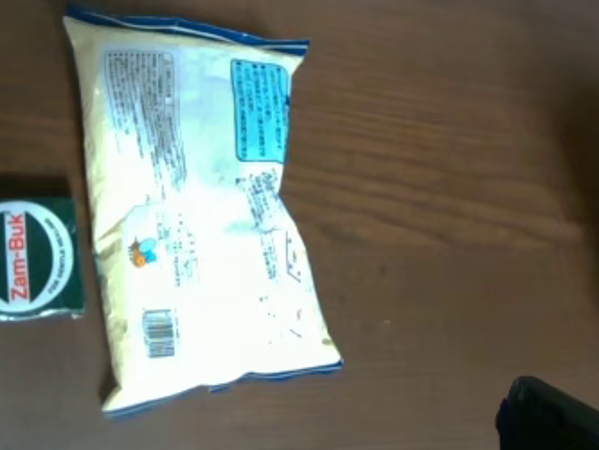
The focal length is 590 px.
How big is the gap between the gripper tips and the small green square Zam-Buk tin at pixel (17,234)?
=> Something like 8.8 in.
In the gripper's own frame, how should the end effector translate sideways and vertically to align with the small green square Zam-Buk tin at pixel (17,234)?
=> Move 3.9 in left and 2.8 in down.
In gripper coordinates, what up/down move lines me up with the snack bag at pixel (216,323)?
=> Move the gripper 4.6 in down.
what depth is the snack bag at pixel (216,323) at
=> It's about 12.0 in away.
